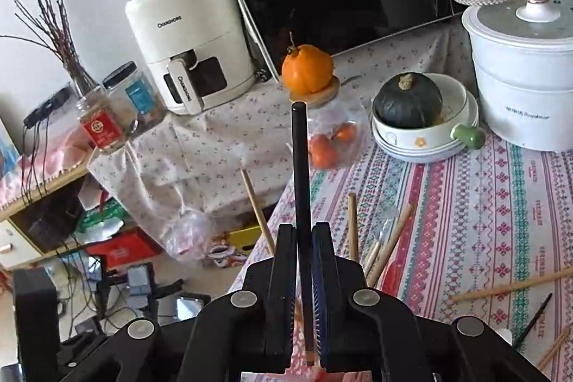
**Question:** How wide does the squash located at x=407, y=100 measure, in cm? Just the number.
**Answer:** 10.4

